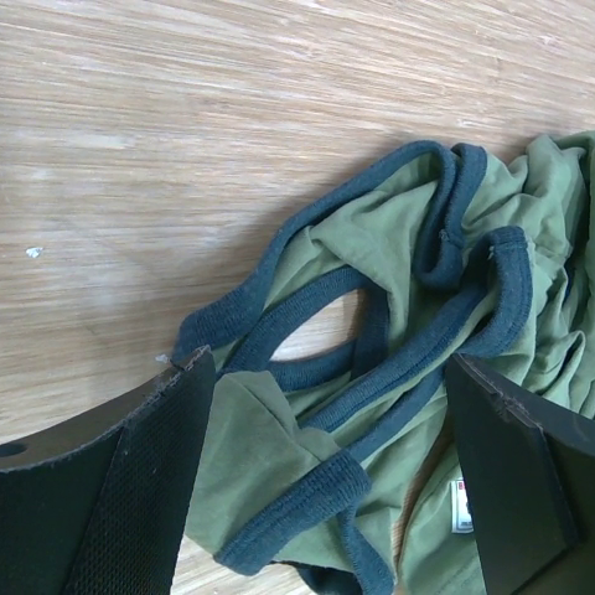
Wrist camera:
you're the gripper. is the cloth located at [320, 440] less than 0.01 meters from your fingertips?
No.
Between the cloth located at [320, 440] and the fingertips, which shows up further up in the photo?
The fingertips.
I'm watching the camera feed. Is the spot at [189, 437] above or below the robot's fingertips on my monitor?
Below.
